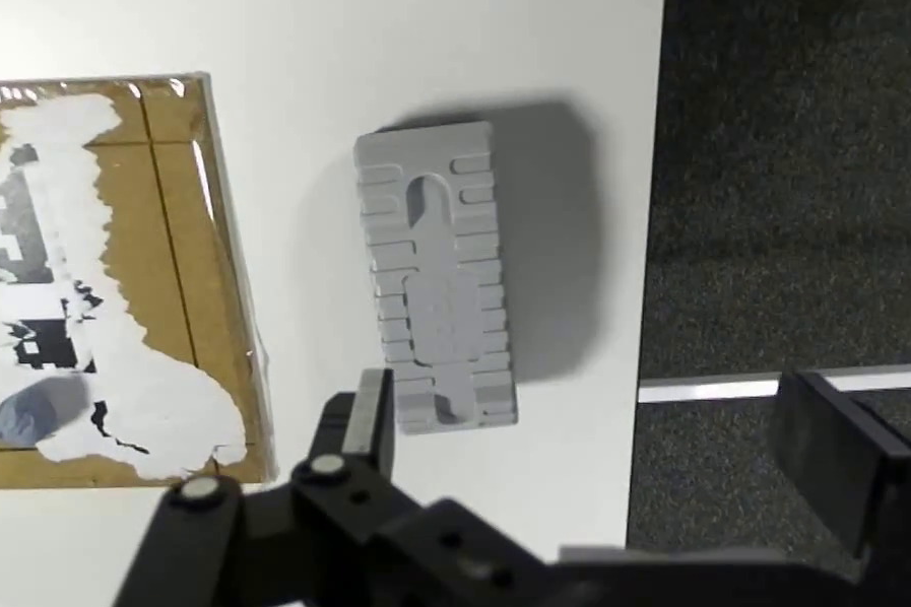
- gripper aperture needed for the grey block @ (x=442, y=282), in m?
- 0.049 m
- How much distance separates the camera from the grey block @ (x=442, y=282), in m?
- 0.279 m
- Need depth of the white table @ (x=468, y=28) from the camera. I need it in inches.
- 11.6 in
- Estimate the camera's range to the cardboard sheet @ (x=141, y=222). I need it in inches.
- 12.9 in
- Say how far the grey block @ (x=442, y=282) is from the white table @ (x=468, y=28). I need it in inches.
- 4.1 in
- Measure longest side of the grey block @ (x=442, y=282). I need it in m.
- 0.123 m
